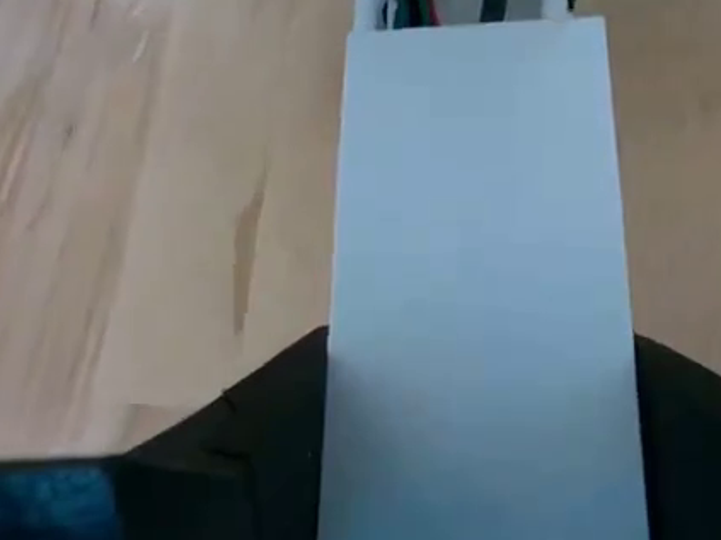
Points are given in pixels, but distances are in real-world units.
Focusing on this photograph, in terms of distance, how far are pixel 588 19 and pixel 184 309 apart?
121 mm

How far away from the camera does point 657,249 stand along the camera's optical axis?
122 mm

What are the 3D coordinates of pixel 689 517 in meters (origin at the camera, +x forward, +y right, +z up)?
(0.071, 0.045, -0.034)

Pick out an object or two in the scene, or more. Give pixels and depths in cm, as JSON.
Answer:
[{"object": "flat white cover", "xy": [472, 261], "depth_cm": 8.6}]

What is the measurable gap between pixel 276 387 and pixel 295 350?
0.047 ft

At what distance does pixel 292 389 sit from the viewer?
0.078 meters

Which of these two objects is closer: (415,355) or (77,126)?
(415,355)

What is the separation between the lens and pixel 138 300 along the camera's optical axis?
6.35 inches

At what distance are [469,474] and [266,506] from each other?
2.9 centimetres

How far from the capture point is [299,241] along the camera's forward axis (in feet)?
0.495

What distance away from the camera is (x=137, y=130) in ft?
0.584

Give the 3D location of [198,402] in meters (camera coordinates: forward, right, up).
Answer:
(0.147, -0.041, -0.034)

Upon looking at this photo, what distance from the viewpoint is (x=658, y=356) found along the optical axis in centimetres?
8.4

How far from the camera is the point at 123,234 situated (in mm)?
169

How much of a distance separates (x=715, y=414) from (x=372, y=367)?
4.7cm

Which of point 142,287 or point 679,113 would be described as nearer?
point 679,113

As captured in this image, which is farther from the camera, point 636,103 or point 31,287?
point 31,287

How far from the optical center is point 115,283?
165 mm
